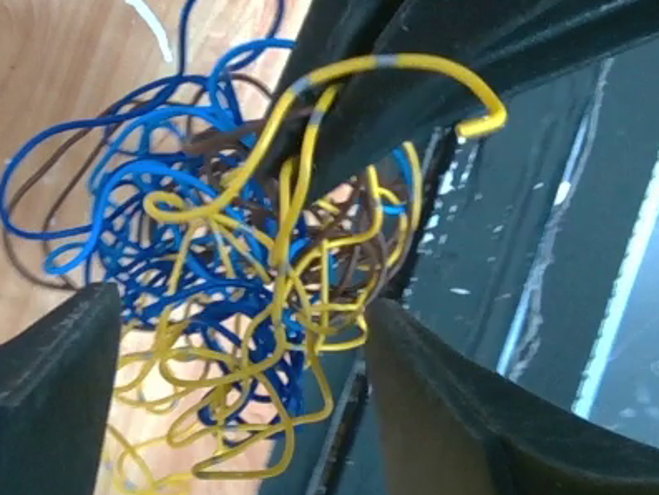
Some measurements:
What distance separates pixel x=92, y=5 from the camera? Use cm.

24.8 centimetres

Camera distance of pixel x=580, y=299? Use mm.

374 millimetres

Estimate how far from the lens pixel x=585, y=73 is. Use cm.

35.6 centimetres

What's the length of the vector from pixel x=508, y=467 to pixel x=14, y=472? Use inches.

2.2 inches

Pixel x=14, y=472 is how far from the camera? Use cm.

8.2 centimetres

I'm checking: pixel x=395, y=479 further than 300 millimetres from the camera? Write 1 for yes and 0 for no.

0

